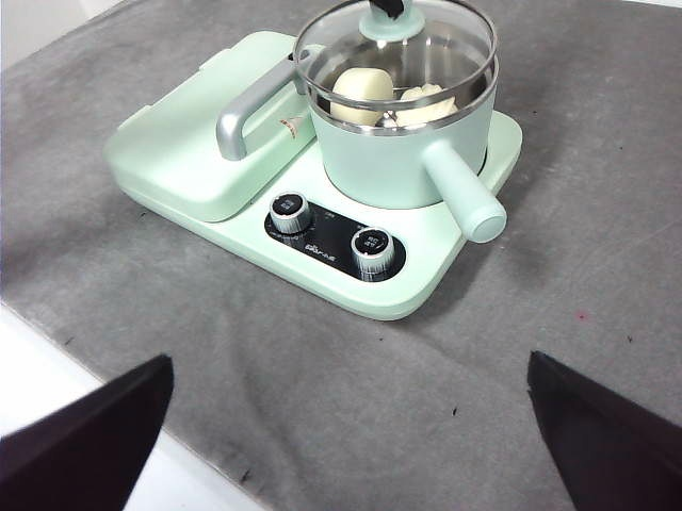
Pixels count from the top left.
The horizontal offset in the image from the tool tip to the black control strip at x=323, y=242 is 0.9 inches to the left.
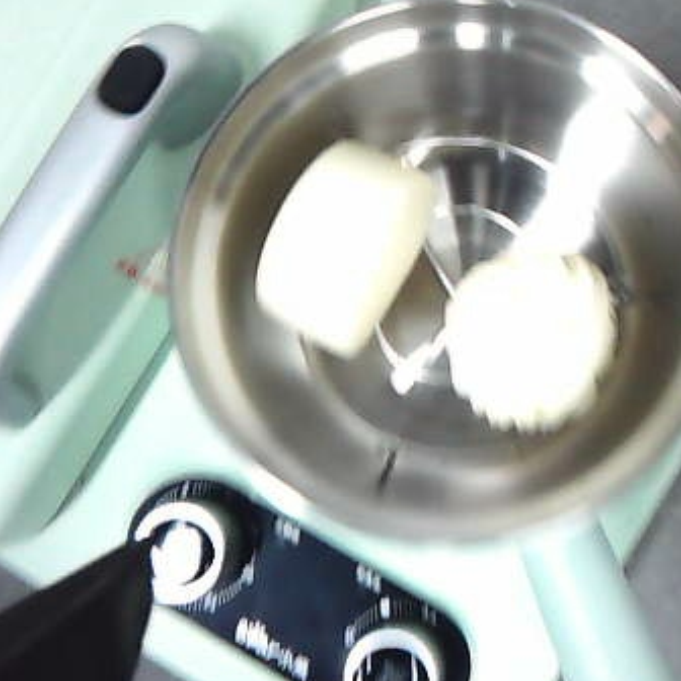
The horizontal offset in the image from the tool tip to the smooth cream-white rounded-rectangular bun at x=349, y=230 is 1.3 inches to the left.
